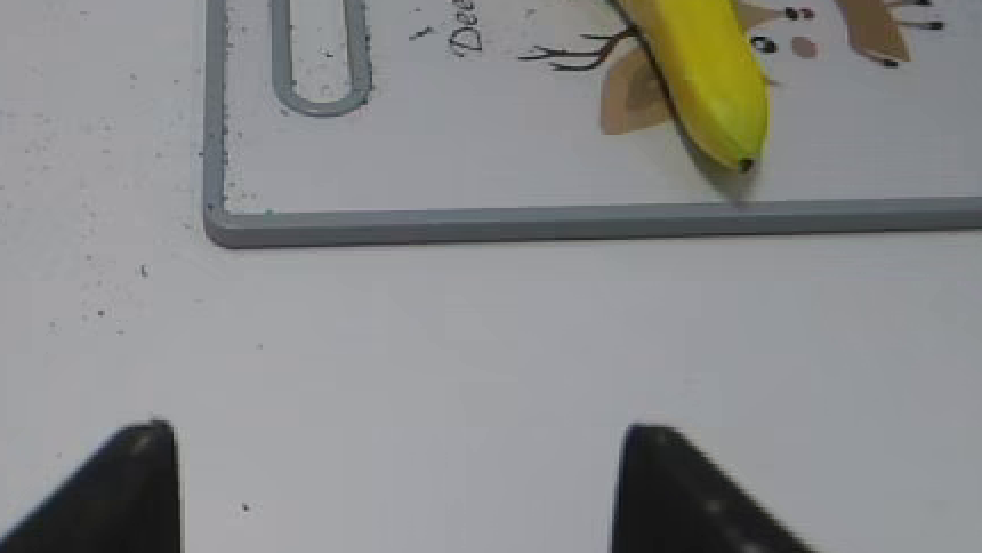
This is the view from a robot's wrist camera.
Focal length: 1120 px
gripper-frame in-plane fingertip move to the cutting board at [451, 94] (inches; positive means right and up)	[1.0, -1.7]
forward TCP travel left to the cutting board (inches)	13.5
